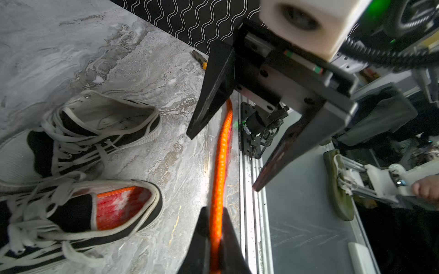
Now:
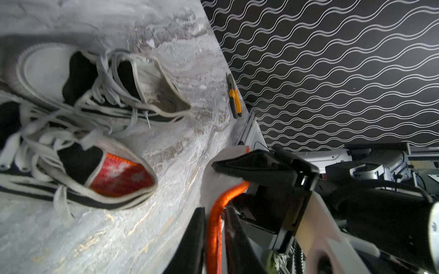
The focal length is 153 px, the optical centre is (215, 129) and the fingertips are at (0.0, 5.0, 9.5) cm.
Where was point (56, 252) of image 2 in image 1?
out of view
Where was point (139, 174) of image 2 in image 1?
[143, 192]
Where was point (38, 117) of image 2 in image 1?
[22, 202]
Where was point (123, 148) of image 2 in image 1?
[104, 182]
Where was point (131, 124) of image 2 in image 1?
[103, 158]
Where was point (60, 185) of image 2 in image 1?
[63, 242]
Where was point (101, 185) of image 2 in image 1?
[114, 220]
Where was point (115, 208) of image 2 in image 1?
[131, 232]
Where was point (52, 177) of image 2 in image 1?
[53, 239]
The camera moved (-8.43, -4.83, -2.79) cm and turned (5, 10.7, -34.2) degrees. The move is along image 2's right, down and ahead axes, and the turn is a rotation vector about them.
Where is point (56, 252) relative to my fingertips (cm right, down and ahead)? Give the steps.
In image 1: out of view, so can't triangulate
Estimated depth: about 20.0 cm
Right of the camera: about -20.7 cm
Down from the camera: about 15.1 cm
From the fingertips = (right, down, depth) - fingertips = (-20.7, 15.1, 20.0) - (0.0, 5.0, 9.5) = (-20.7, 10.1, 10.5) cm
Between the fingers? no
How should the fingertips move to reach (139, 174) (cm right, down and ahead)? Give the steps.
In image 1: (143, 192)
Lens distortion: small
With the camera's turn undone = (143, 192) rotated by (-5, -10.7, 34.2) degrees = (70, 147)
Disparity in x = 70 - 139 = -69 px
Pixels from centre = 70 - 215 = -145 px
Depth = (focal length * move right - pixels from centre * move ahead) / disparity = (153 * (-8.43) - (-145) * (-2.79)) / (-69) = (-1289.79 - 404.55) / (-69) = -1694.34 / (-69) = 24.6 cm
Right of the camera: about -12.2 cm
Down from the camera: about 6.7 cm
From the fingertips = (right, down, depth) - fingertips = (-12.2, 6.7, 24.6) - (0.0, 5.0, 9.5) = (-12.2, 1.7, 15.1) cm
Between the fingers? no
